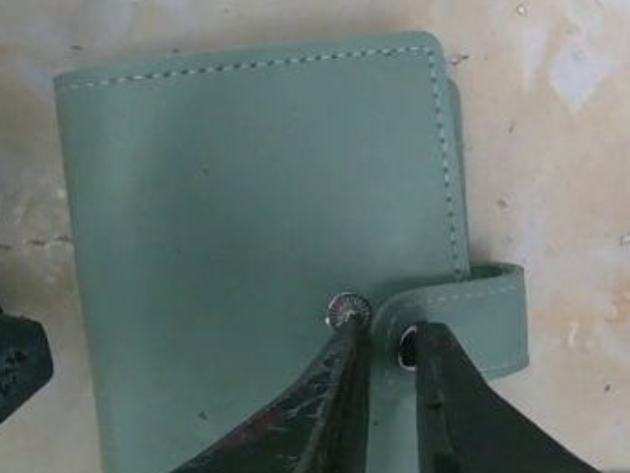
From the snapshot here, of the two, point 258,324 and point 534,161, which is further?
point 534,161

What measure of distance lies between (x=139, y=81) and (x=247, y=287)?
4.1 cm

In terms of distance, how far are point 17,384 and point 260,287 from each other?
44mm

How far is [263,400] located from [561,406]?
7.5 cm

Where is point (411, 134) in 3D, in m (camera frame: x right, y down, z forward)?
(0.019, -0.020, 0.150)

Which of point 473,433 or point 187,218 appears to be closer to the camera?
point 473,433

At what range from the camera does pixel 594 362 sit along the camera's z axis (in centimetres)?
18.3

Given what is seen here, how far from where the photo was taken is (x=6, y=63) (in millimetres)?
156

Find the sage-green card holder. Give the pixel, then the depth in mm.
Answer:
[243,194], 147 mm

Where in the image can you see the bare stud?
(347, 313)

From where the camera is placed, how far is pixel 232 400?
0.497 feet

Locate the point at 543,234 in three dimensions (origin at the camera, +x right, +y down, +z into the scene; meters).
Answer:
(0.053, 0.000, 0.178)

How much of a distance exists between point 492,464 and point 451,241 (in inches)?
3.10

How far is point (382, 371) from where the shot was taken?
0.505 feet

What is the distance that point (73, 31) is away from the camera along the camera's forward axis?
0.157 m

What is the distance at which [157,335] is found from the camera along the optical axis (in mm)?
148

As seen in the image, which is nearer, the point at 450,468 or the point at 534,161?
the point at 450,468

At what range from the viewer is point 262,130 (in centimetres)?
14.6

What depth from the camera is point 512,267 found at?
16.4 centimetres
